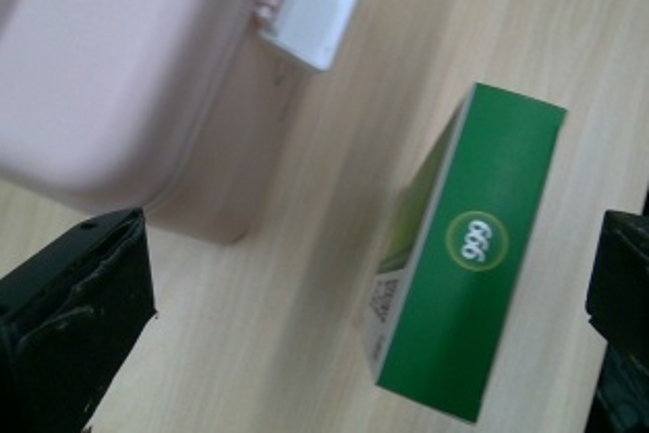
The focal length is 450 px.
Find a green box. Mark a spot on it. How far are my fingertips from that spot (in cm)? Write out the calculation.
Where the fingertips would meet: at (365, 231), depth ≈ 11.4 cm
Green box: at (469, 206), depth ≈ 12.7 cm
Ahead = object depth − fingertip depth = 12.7 − 11.4 = 1.3 cm
Right of the fingertips ≈ 3.1 cm
Down from the fingertips ≈ -0.6 cm
Total distance = √(ahead² + right² + down²) = √(1.3² + 3.1² + (-0.6)²) = 3.4 cm
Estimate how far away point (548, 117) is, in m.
0.131
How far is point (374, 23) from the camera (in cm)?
29.7
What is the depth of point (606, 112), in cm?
27.1
